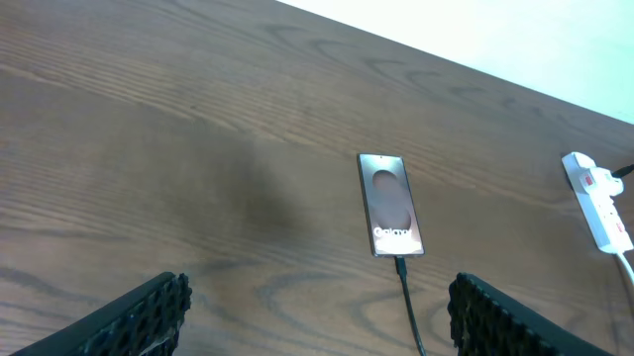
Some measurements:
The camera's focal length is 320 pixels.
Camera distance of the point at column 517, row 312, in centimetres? It's about 7.1 centimetres away.
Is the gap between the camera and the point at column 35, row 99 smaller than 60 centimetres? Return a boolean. True
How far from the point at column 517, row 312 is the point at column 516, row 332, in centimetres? Estimated: 0.4 centimetres.
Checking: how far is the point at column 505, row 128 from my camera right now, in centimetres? Looks like 66.5 centimetres.
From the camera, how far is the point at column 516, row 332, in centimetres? Roughly 6.9 centimetres from the viewpoint.
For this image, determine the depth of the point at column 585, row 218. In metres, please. The point at column 585, row 218 sits about 0.597 metres away.
